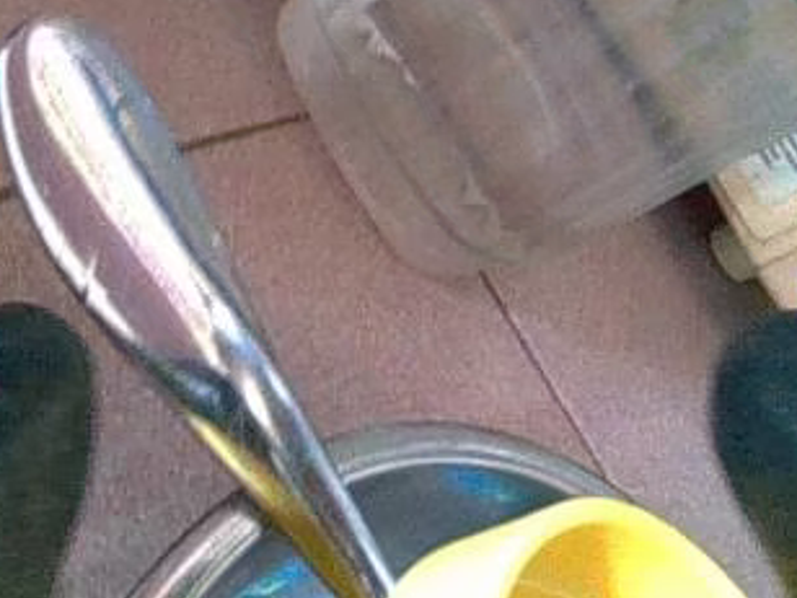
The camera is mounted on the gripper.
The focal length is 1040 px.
| the metal spoon width (real) (metres) | 0.013 |
| measured depth of the metal spoon (metres) | 0.101 |
| length of the metal spoon (metres) | 0.059 |
